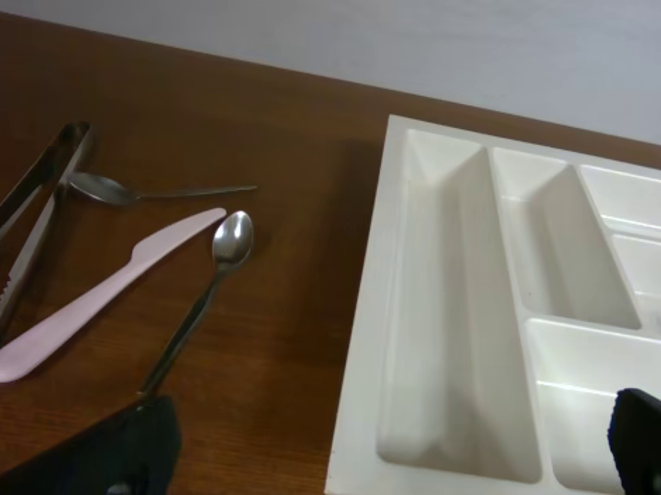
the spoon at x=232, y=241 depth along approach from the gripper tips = 0.209 m.
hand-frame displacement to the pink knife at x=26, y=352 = Left 0.190 m, down 0.075 m and forward 0.114 m.
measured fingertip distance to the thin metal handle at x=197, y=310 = 0.220 m.
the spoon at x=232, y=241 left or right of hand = Left.
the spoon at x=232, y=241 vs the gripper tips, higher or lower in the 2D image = Higher.
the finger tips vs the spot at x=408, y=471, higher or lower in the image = Higher.
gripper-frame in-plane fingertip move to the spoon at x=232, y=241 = Left 0.111 m and down 0.055 m.
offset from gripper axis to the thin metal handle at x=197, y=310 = Left 0.122 m and down 0.081 m.
